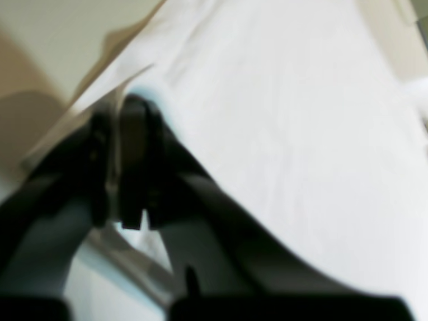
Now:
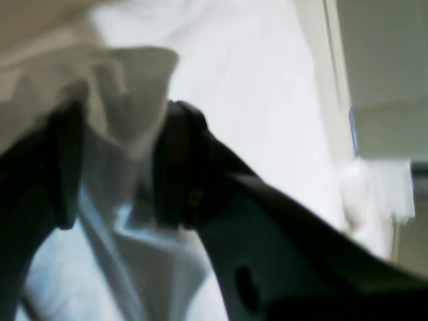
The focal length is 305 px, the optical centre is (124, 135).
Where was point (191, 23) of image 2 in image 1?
[212, 8]
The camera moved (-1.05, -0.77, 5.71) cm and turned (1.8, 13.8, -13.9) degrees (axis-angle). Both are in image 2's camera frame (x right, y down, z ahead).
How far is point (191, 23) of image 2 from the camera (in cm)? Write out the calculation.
Same point in image 1: (212, 8)
Lens distortion: small
Corrected for the turn = (212, 8) rotated by (-1.8, -13.8, 13.9) degrees = (161, 40)
Parallax in x = 161 - 191 = -30 px
Pixels from centre = 161 - 124 = 37 px
Depth = (focal length * move right - pixels from centre * move ahead) / parallax = (305 * (-1.05) - 37 * 5.71) / (-30) = (-320.25 - 211.27) / (-30) = -531.52 / (-30) = 17.7 cm
